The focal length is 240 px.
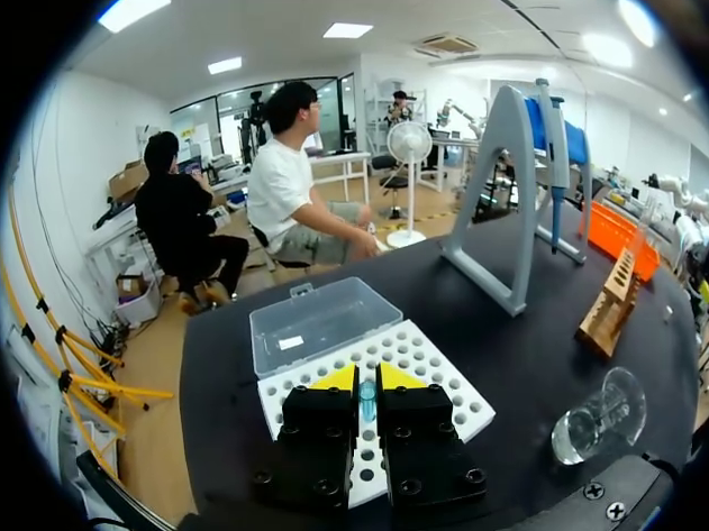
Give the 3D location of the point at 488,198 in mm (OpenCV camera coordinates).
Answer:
(1510, -787, 2343)

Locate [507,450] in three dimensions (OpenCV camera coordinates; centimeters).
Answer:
(13.0, 15.9, 12.6)

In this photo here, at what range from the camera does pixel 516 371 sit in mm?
192

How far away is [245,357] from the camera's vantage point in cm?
23.9

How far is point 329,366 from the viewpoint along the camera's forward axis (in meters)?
0.156

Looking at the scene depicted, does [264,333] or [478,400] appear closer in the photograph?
[478,400]

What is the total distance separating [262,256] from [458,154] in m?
3.996

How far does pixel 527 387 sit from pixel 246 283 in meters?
1.811

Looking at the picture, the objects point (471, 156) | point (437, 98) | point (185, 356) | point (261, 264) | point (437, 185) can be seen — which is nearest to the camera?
point (185, 356)

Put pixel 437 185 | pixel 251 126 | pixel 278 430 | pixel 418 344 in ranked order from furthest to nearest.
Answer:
pixel 437 185, pixel 251 126, pixel 418 344, pixel 278 430

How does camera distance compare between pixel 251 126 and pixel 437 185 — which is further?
pixel 437 185

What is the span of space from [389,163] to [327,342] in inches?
90.94

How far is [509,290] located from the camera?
27.7 cm

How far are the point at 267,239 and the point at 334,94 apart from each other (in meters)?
5.419

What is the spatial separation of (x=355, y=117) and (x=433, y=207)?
9.940 ft

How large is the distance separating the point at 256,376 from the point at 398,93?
440.3 cm

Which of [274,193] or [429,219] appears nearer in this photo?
[274,193]

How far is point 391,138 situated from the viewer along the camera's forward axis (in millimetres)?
1584

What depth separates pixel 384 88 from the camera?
3643 mm

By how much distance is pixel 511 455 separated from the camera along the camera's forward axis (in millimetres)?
121

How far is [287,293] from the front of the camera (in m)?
0.327

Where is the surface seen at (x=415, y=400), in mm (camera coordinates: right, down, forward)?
(22, 49, 74)

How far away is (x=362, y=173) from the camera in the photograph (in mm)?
1687
